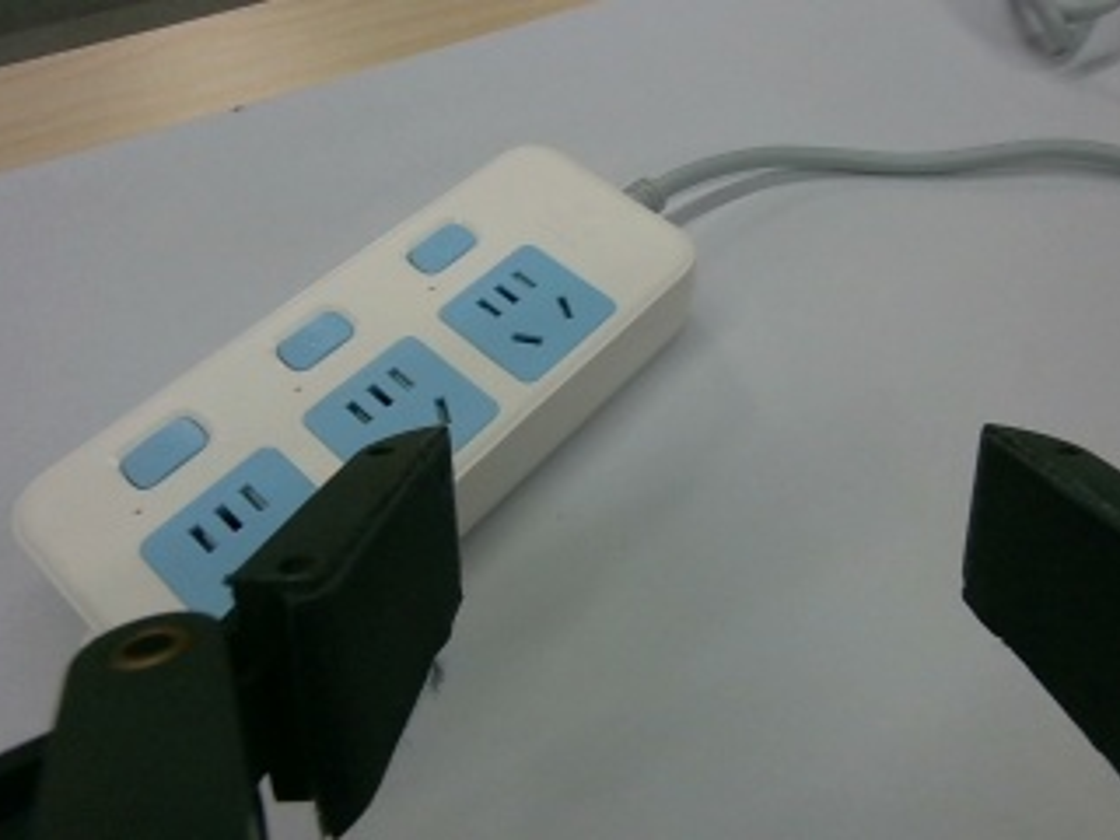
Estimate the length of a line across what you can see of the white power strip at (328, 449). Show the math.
Actual span ≈ 16.4 cm
Endpoints: (86, 618), (658, 220)
Span in the image = sqrt((658 - 86)^2 + (618 - 220)^2) = 697 px
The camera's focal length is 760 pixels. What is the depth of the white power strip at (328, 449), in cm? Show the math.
Depth = focal length * actual span / span in the image = 760 * 16.4 / 697 = 17.9 cm
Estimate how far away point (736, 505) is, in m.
0.20
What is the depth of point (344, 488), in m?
0.08
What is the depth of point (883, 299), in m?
0.24
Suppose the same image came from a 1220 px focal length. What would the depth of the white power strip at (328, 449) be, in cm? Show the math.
Depth = focal length * actual span / span in the image = 1220 * 16.4 / 697 = 28.7 cm
